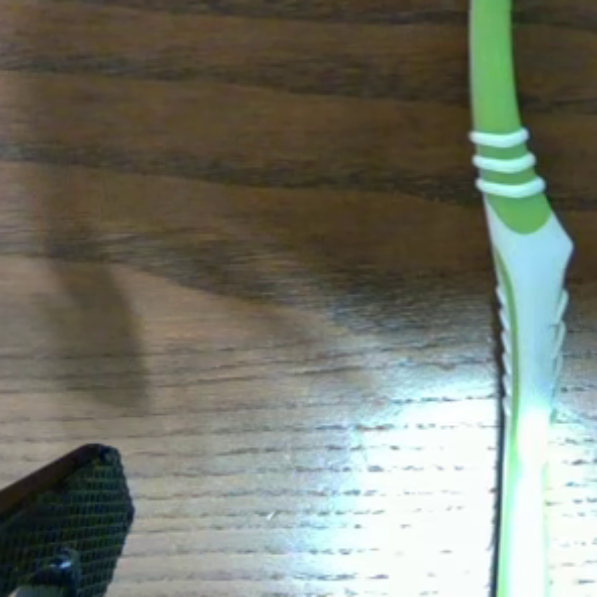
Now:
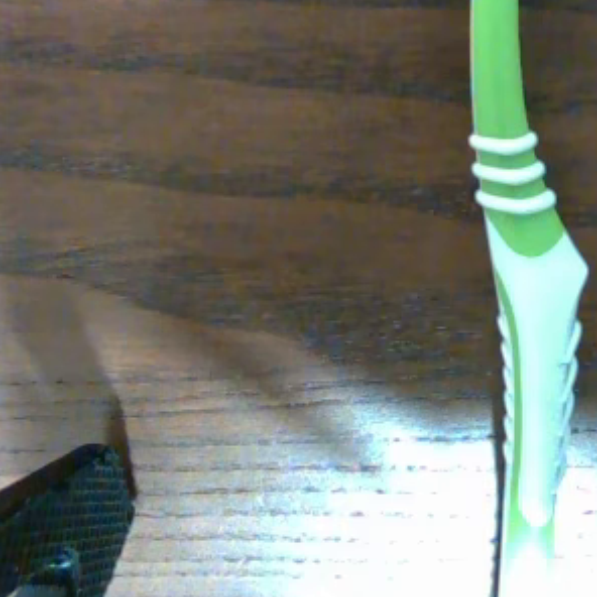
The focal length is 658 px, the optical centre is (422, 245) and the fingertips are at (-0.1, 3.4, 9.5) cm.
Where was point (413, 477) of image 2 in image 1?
[423, 433]
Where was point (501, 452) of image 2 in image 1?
[501, 409]
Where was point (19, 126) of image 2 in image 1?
[78, 129]
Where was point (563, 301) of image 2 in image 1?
[552, 273]
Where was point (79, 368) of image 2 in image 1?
[127, 342]
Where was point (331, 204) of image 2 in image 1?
[352, 193]
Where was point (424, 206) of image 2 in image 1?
[431, 194]
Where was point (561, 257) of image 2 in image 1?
[550, 235]
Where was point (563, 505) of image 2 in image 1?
[555, 456]
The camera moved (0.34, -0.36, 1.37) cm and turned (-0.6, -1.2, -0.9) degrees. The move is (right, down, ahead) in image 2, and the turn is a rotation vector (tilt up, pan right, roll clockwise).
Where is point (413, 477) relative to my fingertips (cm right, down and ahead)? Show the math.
In image 1: (423, 433)
Lens distortion: small
Without the rotation = (423, 433) rotated by (0.6, 1.2, 0.9) degrees = (434, 426)
Shift in y = 426 - 477 = -51 px
Pixels from centre = 426 - 245 = 181 px
Depth = (focal length * move down - pixels from centre * move ahead) / shift = (658 * (-0.36) - 181 * 1.37) / (-51) = (-236.88 - 247.97) / (-51) = -484.85 / (-51) = 9.5 cm
Right of the camera = (x - centre x) * depth / focal length = (413 - 422) * 9.5 / 658 = -0.1 cm
Down from the camera = (y - centre y) * depth / focal length = (477 - 245) * 9.5 / 658 = 3.3 cm
From the fingertips = (right, down, depth) - fingertips = (-0.1, 3.3, 9.5) - (-0.1, 3.4, 9.5) = (0.0, -0.1, 0.0) cm
Between the fingers? yes
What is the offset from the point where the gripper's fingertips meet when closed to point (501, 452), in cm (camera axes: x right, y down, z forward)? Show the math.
In image 1: (501, 409)
Lens distortion: small
Without the rotation = (501, 409) rotated by (0.6, 1.2, 0.9) degrees = (512, 403)
Shift in y = 403 - 452 = -49 px
Pixels from centre = 403 - 245 = 158 px
Depth = (focal length * move down - pixels from centre * move ahead) / shift = (658 * (-0.36) - 158 * 1.37) / (-49) = (-236.88 - 216.46) / (-49) = -453.34 / (-49) = 9.3 cm
Right of the camera = (x - centre x) * depth / focal length = (501 - 422) * 9.3 / 658 = 1.1 cm
Down from the camera = (y - centre y) * depth / focal length = (452 - 245) * 9.3 / 658 = 2.9 cm
From the fingertips = (right, down, depth) - fingertips = (1.1, 2.9, 9.3) - (-0.1, 3.4, 9.5) = (1.2, -0.5, -0.2) cm
Between the fingers? yes
